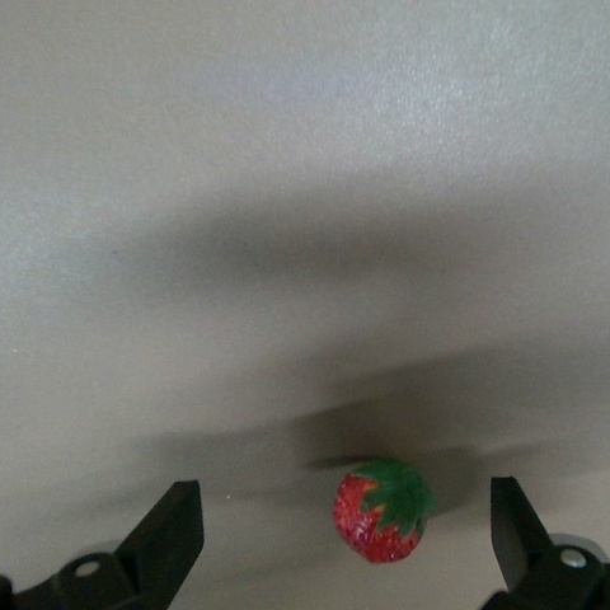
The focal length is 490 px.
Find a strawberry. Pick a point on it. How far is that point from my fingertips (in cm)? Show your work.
Where the fingertips would meet: pixel (346, 486), depth ≈ 16.4 cm
Strawberry: pixel (383, 505), depth ≈ 15.7 cm
Ahead = object depth − fingertip depth = 15.7 − 16.4 = -0.7 cm
Right of the fingertips ≈ 1.2 cm
Down from the fingertips ≈ 0.4 cm
Distance = √(ahead² + right² + down²) = √((-0.7)² + 1.2² + 0.4²) = 1.4 cm
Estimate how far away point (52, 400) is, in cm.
17.0
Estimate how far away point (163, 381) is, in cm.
16.6
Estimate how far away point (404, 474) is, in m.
0.17
